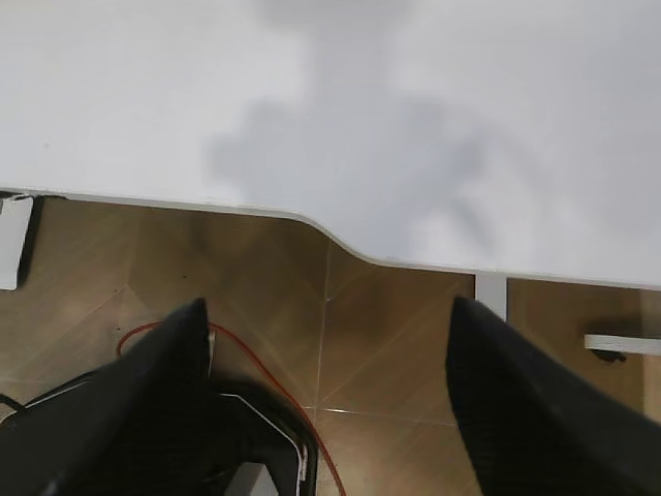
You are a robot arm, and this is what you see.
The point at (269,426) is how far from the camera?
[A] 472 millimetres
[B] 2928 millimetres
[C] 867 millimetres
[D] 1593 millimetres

[C]

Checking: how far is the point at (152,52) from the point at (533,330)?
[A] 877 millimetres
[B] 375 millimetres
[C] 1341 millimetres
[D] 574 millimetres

[A]

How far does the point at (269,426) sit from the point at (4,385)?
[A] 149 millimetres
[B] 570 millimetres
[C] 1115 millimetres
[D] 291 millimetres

[B]

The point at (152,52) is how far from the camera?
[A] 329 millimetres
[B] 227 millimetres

[A]

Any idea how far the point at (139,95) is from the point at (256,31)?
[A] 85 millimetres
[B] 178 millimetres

[A]

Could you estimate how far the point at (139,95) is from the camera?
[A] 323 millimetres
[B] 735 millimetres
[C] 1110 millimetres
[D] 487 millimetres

[A]

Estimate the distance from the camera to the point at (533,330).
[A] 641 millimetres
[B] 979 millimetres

[B]

